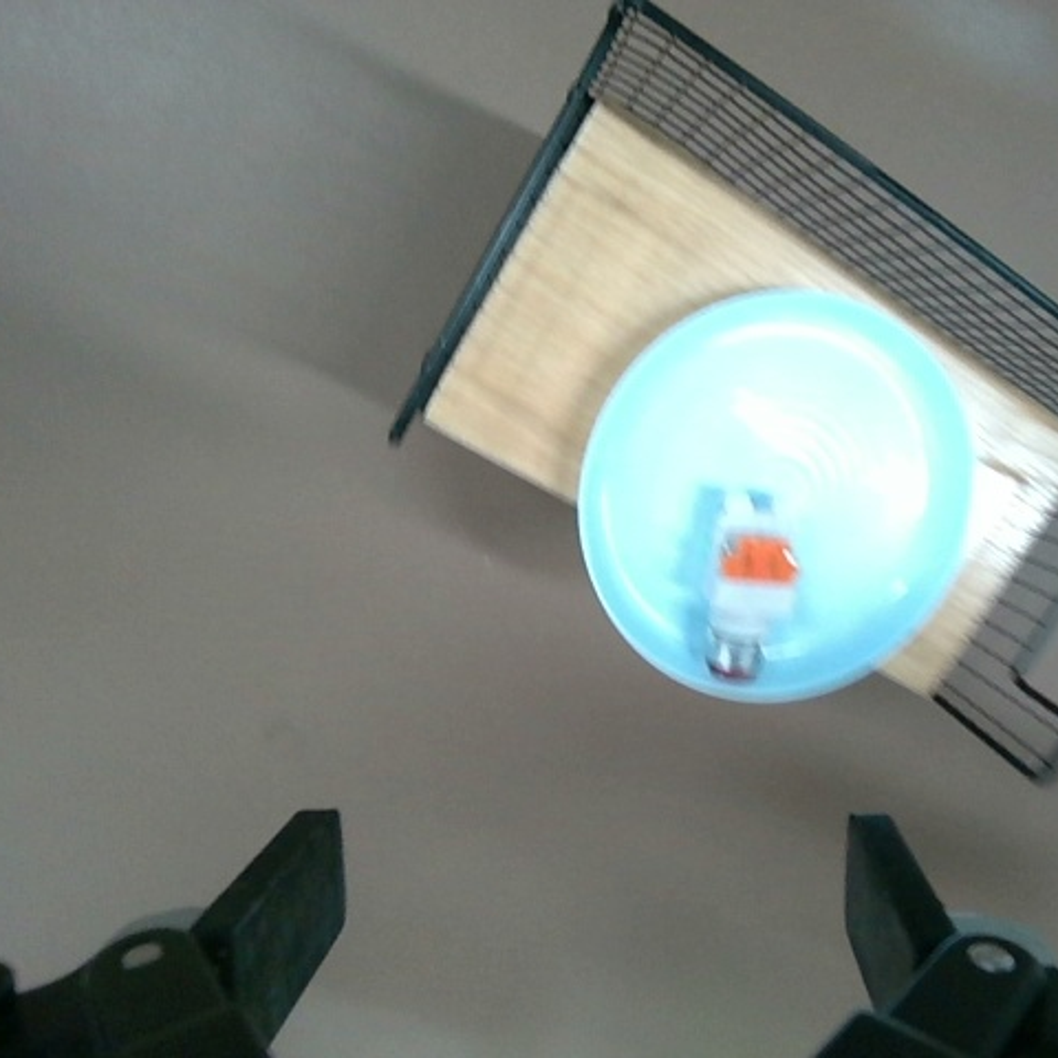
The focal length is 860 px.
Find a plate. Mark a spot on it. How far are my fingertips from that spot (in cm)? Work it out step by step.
Where the fingertips would meet: pixel (594, 861), depth ≈ 16.4 cm
Plate: pixel (838, 422), depth ≈ 39.2 cm
Ahead = object depth − fingertip depth = 39.2 − 16.4 = 22.8 cm
Right of the fingertips ≈ 9.8 cm
Down from the fingertips ≈ -11.6 cm
Total distance = √(ahead² + right² + down²) = √(22.8² + 9.8² + (-11.6)²) = 27.4 cm
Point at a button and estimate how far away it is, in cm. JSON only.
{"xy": [752, 587], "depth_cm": 37.5}
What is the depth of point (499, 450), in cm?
37.2
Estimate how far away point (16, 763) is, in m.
0.521
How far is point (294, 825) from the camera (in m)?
0.141
